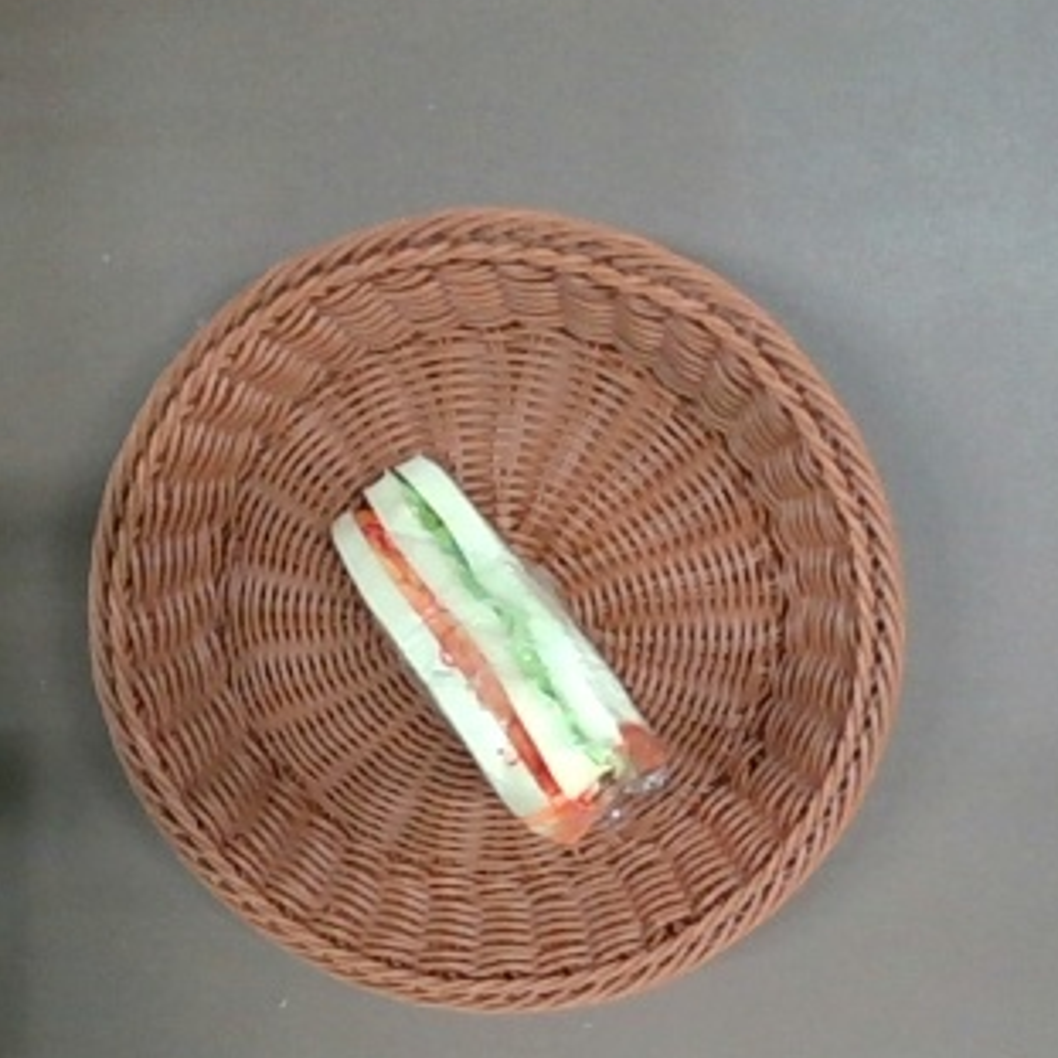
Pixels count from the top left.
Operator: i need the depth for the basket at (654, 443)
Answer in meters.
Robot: 0.485
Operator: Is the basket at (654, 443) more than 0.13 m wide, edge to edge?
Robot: yes
